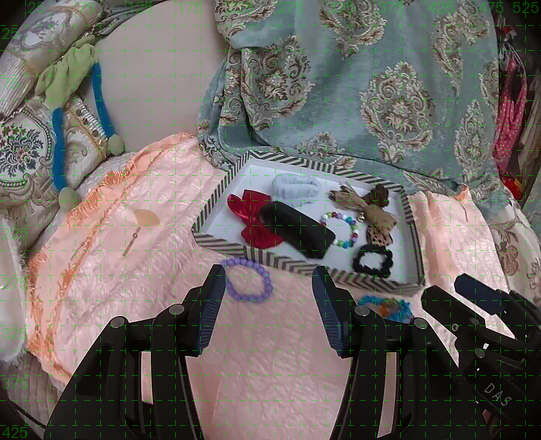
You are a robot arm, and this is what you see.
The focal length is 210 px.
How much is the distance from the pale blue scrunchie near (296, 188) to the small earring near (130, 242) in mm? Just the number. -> 287
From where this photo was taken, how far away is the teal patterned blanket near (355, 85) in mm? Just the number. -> 365
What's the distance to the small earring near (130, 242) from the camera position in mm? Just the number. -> 292
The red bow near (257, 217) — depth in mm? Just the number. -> 301
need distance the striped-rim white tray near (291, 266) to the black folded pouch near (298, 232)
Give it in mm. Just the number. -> 49
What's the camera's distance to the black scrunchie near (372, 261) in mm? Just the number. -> 276
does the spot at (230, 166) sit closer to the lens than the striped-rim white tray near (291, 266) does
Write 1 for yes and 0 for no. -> 0
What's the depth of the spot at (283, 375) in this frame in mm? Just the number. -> 174
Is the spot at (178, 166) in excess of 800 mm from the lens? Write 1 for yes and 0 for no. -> 0
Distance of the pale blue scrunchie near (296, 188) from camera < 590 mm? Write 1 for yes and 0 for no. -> 1
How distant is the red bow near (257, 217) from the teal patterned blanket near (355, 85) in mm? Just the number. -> 373
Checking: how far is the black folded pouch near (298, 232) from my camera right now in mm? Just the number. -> 278
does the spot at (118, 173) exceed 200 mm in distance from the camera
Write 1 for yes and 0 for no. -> 1
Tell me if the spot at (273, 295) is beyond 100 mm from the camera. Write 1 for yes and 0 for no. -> 1
